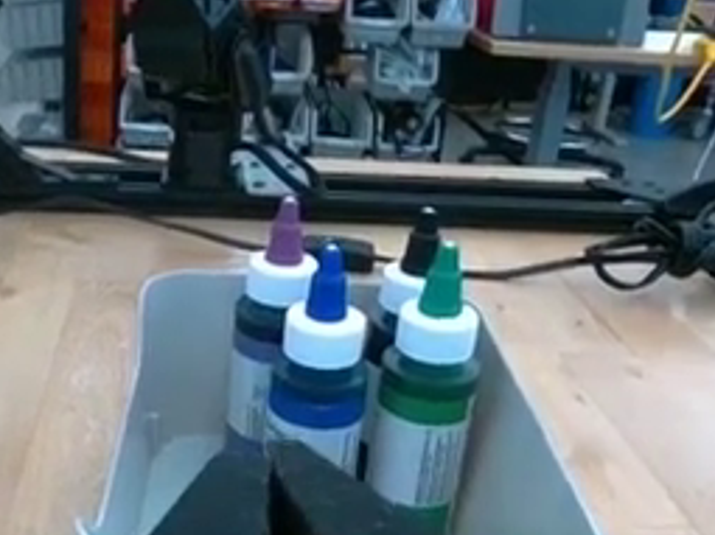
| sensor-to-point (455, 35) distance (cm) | 214 |
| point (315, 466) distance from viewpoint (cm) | 10 |
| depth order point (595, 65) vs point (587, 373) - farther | point (595, 65) |
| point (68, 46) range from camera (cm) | 241 |
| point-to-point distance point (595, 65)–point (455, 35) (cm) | 33 |
